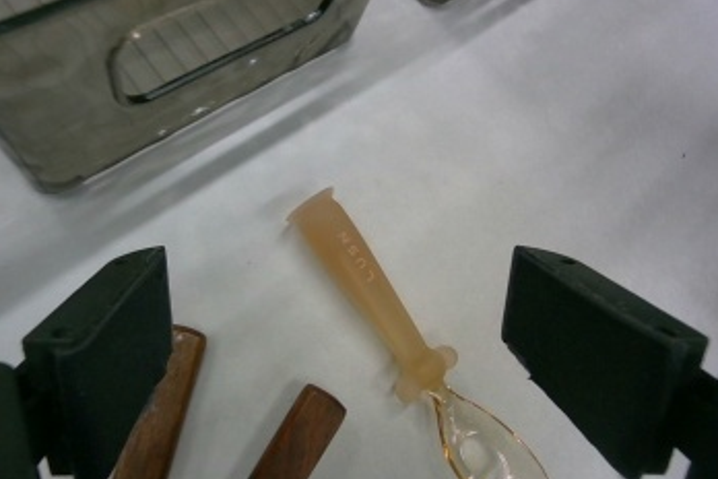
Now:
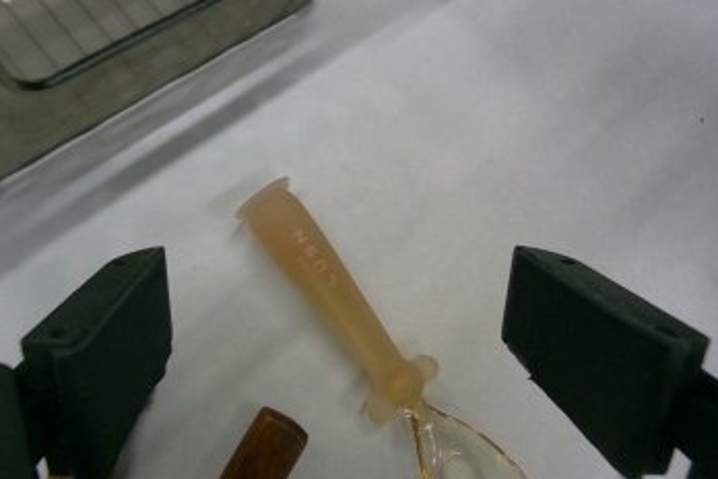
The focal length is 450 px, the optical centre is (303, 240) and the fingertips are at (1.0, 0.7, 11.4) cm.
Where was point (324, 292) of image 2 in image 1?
[362, 286]
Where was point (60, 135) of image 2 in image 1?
[138, 143]
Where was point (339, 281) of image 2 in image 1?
[376, 277]
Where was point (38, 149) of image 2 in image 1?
[119, 154]
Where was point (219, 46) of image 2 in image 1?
[272, 73]
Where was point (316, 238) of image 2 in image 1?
[357, 240]
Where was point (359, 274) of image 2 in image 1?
[390, 273]
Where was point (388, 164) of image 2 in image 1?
[414, 181]
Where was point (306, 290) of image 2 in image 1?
[345, 284]
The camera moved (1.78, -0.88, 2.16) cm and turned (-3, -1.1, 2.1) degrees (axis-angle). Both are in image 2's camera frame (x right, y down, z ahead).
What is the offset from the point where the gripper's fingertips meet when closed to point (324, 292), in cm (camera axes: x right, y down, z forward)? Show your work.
Match in image 1: (362, 286)
Lens distortion: small
With the camera's turn undone = (362, 286) rotated by (3, 1.1, -2.1) degrees = (372, 260)
Disparity in x = 372 − 324 = 48 px
Pixels from centre = 372 − 303 = 69 px
Depth = (focal length × move right − pixels from centre × move ahead) ÷ disparity = (450 × 1.78 − 69 × 2.16) ÷ 48 = (801 − 149.04) ÷ 48 = 651.96 ÷ 48 = 13.6 cm
Right of the camera = (x − centre x) × depth ÷ focal length = (324 − 303) × 13.6 ÷ 450 = 0.6 cm
Down from the camera = (y − centre y) × depth ÷ focal length = (292 − 240) × 13.6 ÷ 450 = 1.6 cm
Offset = (right, down, depth) − fingertips = (0.6, 1.6, 13.6) − (1.0, 0.7, 11.4) = (-0.4, 0.9, 2.2) cm
Between the fingers? no
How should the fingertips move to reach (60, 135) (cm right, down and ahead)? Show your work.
Match in image 1: (138, 143)
Lens distortion: small
With the camera's turn undone = (138, 143) rotated by (3, 1.1, -2.1) degrees = (142, 125)
Disparity in x = 142 − 60 = 82 px
Pixels from centre = 142 − 303 = -161 px
Depth = (focal length × move right − pixels from centre × move ahead) ÷ disparity = (450 × 1.78 − (-161) × 2.16) ÷ 82 = (801 − (-347.76)) ÷ 82 = 1148.76 ÷ 82 = 14.0 cm
Right of the camera = (x − centre x) × depth ÷ focal length = (60 − 303) × 14.0 ÷ 450 = -7.6 cm
Down from the camera = (y − centre y) × depth ÷ focal length = (135 − 240) × 14.0 ÷ 450 = -3.3 cm
Offset = (right, down, depth) − fingertips = (-7.6, -3.3, 14.0) − (1.0, 0.7, 11.4) = (-8.6, -4.0, 2.6) cm
Between the fingers? no
